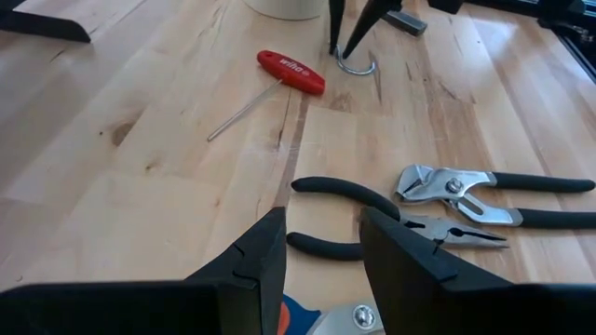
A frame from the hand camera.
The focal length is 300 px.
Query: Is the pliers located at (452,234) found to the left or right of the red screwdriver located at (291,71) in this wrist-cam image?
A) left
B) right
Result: B)
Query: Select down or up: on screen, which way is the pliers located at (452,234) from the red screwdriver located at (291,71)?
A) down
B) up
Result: A)
